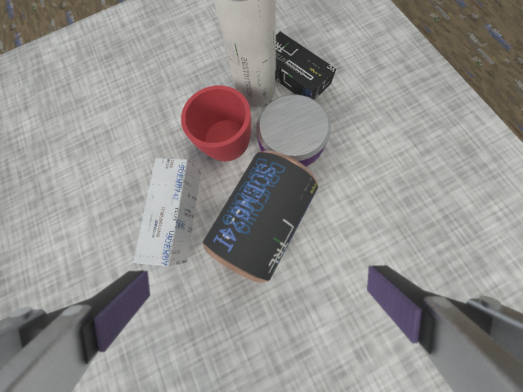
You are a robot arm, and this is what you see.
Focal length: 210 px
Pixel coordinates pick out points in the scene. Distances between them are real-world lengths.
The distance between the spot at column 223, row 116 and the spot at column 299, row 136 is 10.6 centimetres.
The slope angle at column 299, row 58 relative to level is 0 degrees.
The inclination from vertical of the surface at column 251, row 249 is 73 degrees.
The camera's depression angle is 76 degrees.
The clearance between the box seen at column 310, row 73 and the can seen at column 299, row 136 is 1.3 centimetres.
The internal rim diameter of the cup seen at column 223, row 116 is 6.5 centimetres.
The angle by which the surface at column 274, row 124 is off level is 0 degrees.
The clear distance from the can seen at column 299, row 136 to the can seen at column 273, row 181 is 0.9 centimetres.
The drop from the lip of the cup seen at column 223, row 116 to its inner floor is 4.9 centimetres.
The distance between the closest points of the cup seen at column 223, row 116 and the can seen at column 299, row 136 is 0.6 centimetres.
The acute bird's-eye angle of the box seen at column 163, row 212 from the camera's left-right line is 85 degrees.
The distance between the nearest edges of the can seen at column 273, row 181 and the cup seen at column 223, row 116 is 2.2 centimetres.
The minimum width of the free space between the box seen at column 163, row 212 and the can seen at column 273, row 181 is 3.0 centimetres.
